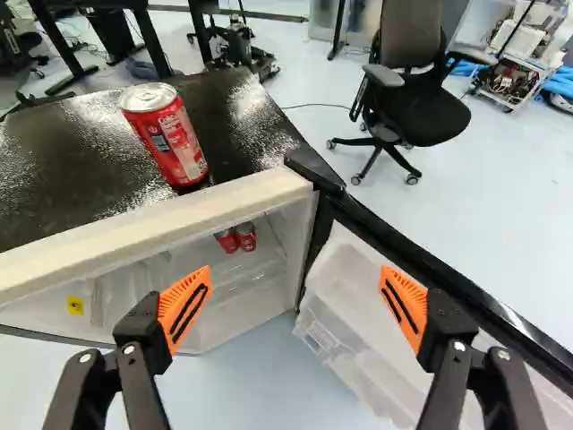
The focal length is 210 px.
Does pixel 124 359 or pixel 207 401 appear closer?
pixel 124 359

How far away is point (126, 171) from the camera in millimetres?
288

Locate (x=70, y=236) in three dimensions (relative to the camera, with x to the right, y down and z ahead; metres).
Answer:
(-0.246, 0.013, 0.228)

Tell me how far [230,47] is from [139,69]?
3.427ft

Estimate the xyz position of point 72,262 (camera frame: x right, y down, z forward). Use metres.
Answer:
(-0.229, 0.038, 0.215)

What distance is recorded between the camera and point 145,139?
220 mm

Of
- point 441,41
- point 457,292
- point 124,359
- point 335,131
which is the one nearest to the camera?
point 124,359

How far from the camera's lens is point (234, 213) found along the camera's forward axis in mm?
267

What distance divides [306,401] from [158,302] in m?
0.891

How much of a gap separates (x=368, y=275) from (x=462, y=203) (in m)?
1.446

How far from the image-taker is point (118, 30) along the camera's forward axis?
2.249 m

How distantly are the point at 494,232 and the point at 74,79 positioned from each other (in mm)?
3752

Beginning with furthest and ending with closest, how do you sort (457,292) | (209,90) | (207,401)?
(207,401) > (209,90) > (457,292)

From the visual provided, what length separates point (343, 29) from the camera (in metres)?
2.598

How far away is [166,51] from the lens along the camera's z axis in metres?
2.419

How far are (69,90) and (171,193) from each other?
285.9 cm

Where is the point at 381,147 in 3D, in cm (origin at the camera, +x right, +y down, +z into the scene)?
(56.8, -50.4, 138.3)

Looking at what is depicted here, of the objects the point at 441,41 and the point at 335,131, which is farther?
the point at 335,131

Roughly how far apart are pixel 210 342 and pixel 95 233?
2.308 feet

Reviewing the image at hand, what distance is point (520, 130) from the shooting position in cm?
185.0

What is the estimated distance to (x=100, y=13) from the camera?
6.808ft

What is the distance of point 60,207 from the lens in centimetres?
25.0

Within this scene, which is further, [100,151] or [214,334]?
[214,334]
